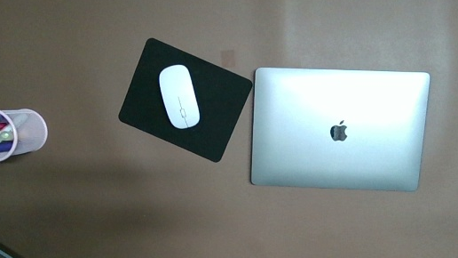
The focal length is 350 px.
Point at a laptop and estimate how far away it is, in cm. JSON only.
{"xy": [332, 127], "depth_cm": 61.3}
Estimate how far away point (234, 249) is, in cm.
66.5
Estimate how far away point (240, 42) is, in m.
0.607
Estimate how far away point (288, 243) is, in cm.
65.7
